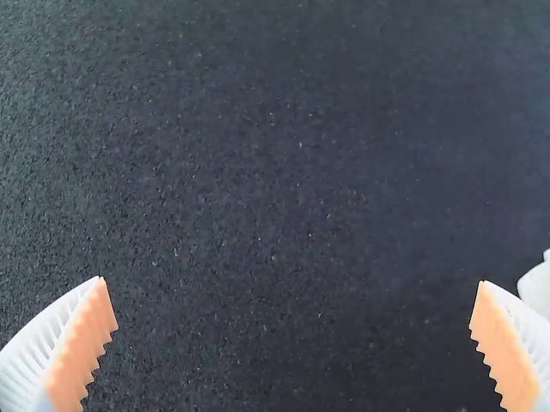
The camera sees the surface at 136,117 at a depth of 8.5 inches.
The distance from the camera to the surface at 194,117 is 8.7 inches.
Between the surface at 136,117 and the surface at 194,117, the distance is 1.2 inches.
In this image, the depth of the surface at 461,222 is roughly 8.8 inches.
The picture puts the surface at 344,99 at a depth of 9.5 inches.
